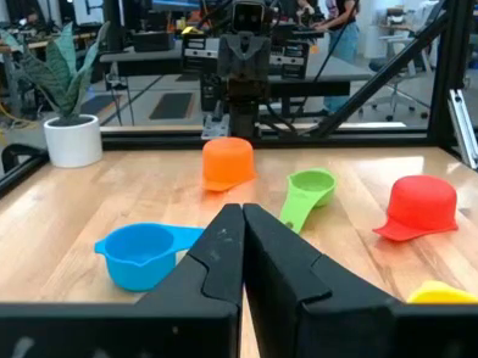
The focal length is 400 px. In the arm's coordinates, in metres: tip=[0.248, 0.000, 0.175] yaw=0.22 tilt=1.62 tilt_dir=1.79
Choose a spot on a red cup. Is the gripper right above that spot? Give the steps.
Red cup: at (423, 200)
Going straight down, the gripper lands: below the image
Gap right in the image ≈ 0.234 m
Gap up in the image ≈ 0.322 m
Image right, in the arm's axes = (cos(yaw), sin(yaw)) = (cos(0.22), sin(0.22)) = (0.976, 0.218)
Image up, in the arm's axes = (-sin(yaw), cos(yaw)) = (-0.218, 0.976)
Move = gap right × image right + gap up × image up = 0.234 × (0.976, 0.218) + 0.322 × (-0.218, 0.976) = (0.158, 0.365) m
New position = tip + move = (0.248, 0.000) + (0.158, 0.365) = (0.406, 0.365) m
Length of the move = √(0.158² + 0.365²) = 0.398 m
Lined up (within 0.02 m)? 0.398 ≥ 0.02, so no
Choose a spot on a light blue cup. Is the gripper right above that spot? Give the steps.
Light blue cup: at (138, 247)
Going straight down, the gripper lands: below the image
Gap right in the image ≈ -0.088 m
Gap up in the image ≈ 0.267 m
Image right, in the arm's axes = (cos(yaw), sin(yaw)) = (cos(0.22), sin(0.22)) = (0.976, 0.218)
Image up, in the arm's axes = (-sin(yaw), cos(yaw)) = (-0.218, 0.976)
Move = gap right × image right + gap up × image up = -0.088 × (0.976, 0.218) + 0.267 × (-0.218, 0.976) = (-0.144, 0.241) m
New position = tip + move = (0.248, 0.000) + (-0.144, 0.241) = (0.104, 0.241) m
Length of the move = √((-0.144)² + 0.241²) = 0.281 m
Lined up (within 0.02 m)? 0.281 ≥ 0.02, so no
